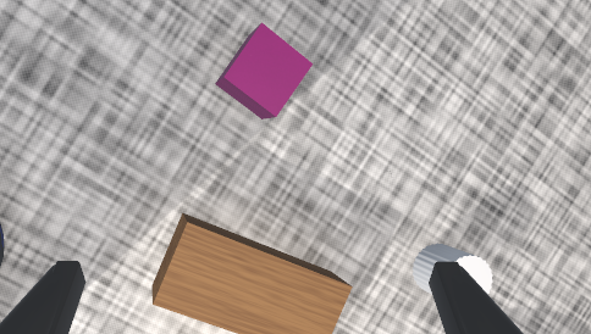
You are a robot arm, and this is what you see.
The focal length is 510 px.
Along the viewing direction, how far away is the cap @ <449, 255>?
About 0.269 metres

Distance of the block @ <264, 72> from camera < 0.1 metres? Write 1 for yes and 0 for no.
0

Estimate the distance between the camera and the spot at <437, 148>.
About 0.289 metres

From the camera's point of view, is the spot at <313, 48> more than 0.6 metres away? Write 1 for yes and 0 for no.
0

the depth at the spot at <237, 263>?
About 0.230 metres

